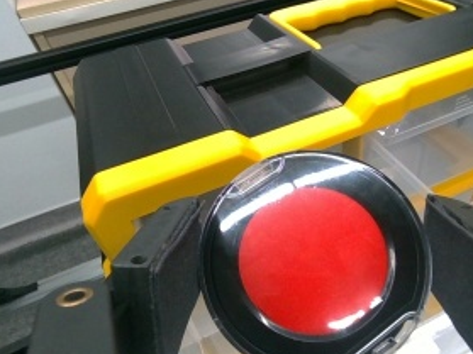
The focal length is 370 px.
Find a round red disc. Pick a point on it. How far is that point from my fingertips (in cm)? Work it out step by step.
Where the fingertips would meet: pixel (307, 221), depth: about 11.2 cm
Round red disc: pixel (314, 249), depth: about 7.9 cm
Forward = object depth - fingertip depth = 7.9 - 11.2 = -3.3 cm
Right of the fingertips: about -0.2 cm
Down from the fingertips: about 0.4 cm
Distance = sqrt(forward^2 + right^2 + down^2) = sqrt((-3.3)^2 + (-0.2)^2 + 0.4^2) = 3.3 cm
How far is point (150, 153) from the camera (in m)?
0.157
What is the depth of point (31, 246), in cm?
139.6
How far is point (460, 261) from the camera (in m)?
0.084
